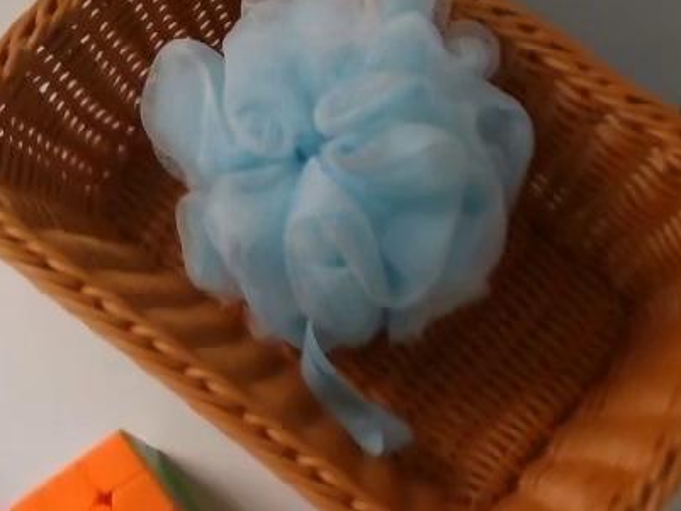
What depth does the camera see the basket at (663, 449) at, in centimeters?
35.7 cm

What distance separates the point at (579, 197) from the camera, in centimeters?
44.7 cm

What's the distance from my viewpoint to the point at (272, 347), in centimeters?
45.3 cm

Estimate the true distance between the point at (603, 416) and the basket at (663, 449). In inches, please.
2.7 in

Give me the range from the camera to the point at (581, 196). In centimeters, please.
44.5 cm

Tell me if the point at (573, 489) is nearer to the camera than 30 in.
yes

